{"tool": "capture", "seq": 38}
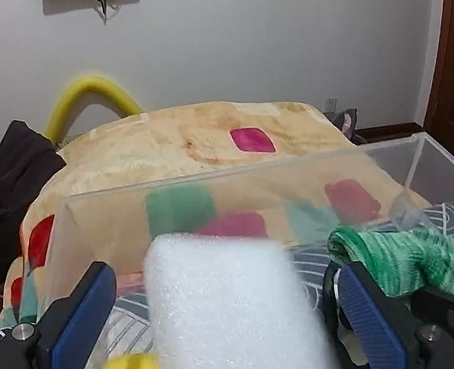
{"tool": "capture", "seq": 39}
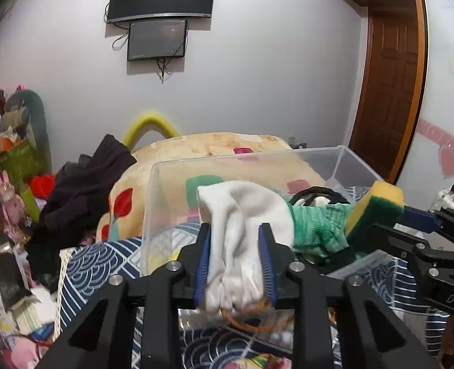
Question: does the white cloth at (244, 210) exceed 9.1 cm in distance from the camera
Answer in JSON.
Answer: {"result": true}

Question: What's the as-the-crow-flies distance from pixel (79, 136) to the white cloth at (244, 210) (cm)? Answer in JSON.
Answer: {"result_cm": 157.6}

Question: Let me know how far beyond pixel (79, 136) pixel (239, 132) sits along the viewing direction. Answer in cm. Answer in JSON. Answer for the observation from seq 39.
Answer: {"result_cm": 45.2}

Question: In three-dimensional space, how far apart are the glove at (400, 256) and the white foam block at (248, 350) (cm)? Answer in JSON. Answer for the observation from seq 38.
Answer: {"result_cm": 9.0}

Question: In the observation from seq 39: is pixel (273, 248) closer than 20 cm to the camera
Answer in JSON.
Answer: {"result": true}

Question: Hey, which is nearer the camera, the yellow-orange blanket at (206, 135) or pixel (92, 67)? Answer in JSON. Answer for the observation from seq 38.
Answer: {"result": "yellow-orange blanket at (206, 135)"}

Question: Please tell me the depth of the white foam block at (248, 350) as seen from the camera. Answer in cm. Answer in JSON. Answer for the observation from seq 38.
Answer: {"result_cm": 12.4}

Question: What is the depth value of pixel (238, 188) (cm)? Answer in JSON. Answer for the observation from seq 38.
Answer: {"result_cm": 19.4}

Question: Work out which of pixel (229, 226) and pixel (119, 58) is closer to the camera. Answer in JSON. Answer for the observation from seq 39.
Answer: {"result": "pixel (229, 226)"}

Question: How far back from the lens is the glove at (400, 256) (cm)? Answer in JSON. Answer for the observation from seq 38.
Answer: {"result_cm": 14.6}

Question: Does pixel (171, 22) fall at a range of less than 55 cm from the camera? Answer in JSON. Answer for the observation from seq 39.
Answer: {"result": false}

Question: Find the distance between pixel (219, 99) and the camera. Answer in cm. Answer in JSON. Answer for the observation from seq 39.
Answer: {"result_cm": 139.6}

